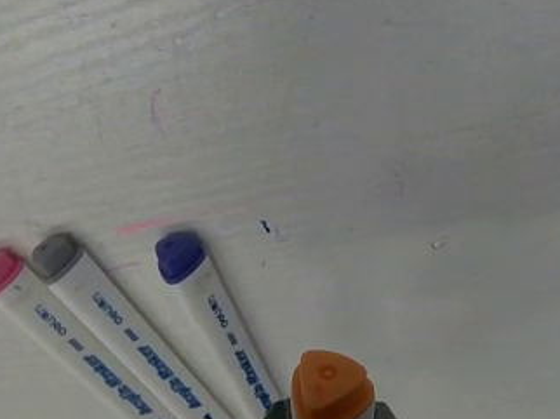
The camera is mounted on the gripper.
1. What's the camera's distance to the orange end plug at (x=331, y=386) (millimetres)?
106 mm.
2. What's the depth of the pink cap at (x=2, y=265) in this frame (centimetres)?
18.5 cm.
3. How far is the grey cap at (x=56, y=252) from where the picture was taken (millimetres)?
177 mm.
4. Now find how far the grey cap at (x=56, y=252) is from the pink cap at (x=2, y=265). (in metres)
0.020 m.
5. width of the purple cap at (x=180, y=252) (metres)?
0.012 m.
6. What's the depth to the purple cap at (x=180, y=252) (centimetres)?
17.3 cm.
